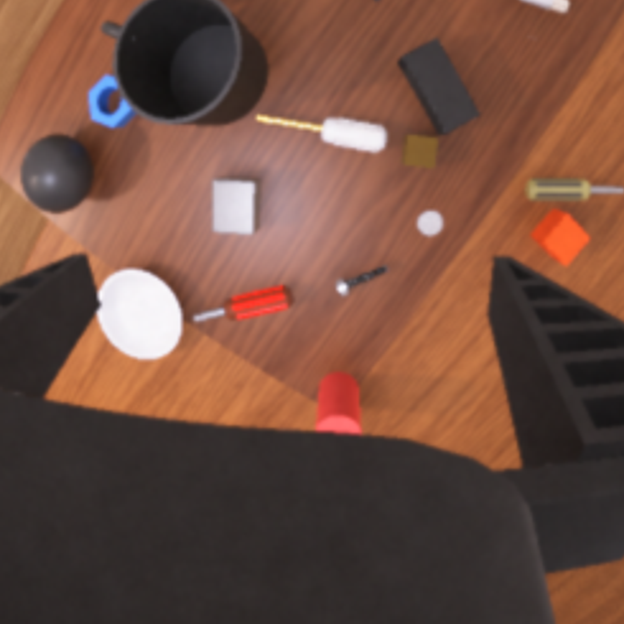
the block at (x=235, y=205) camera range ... 37.5 centimetres
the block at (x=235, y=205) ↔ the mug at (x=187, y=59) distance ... 13.0 centimetres
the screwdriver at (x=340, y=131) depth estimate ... 36.0 centimetres
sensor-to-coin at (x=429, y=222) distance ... 39.7 centimetres
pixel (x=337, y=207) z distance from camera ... 40.0 centimetres
